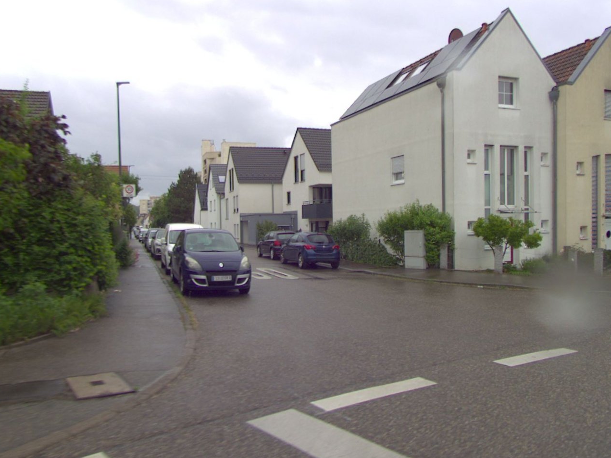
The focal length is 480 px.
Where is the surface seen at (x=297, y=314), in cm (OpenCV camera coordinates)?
(-16, 157, 915)

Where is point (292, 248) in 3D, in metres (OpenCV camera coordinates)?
(-0.57, 0.80, 20.17)

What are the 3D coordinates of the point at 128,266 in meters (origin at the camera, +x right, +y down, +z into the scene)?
(-6.77, 1.38, 17.67)

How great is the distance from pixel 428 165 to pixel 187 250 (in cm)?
1215

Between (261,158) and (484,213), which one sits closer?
(484,213)

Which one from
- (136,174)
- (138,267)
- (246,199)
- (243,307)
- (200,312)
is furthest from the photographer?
(246,199)

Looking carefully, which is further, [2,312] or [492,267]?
[492,267]

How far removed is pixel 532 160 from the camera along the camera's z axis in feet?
68.6

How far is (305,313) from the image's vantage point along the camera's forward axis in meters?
9.27

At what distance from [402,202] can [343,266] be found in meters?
4.26

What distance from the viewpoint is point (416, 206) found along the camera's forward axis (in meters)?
19.7

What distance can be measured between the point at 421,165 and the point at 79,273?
15.9m

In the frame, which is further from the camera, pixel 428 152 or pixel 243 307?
pixel 428 152

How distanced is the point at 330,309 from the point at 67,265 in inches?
199

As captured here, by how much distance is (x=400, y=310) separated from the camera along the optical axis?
9.83 metres

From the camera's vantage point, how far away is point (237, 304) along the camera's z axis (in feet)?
33.4

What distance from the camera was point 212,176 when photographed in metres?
59.9

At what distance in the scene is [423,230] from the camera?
60.9ft

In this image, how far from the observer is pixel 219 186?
187 ft

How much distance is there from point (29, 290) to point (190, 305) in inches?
144

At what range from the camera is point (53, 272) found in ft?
25.6

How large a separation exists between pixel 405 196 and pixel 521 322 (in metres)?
13.6

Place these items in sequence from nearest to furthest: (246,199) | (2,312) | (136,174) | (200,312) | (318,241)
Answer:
(2,312) < (200,312) < (318,241) < (136,174) < (246,199)
